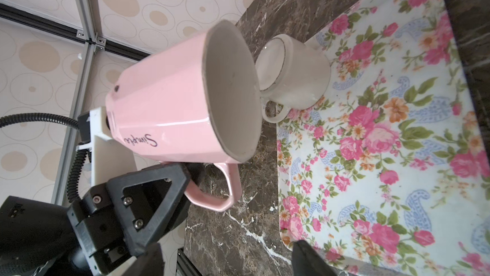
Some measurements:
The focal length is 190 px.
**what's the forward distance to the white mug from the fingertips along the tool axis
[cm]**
approximately 19.3 cm

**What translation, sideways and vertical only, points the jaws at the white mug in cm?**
8.9 cm to the right and 5.3 cm up

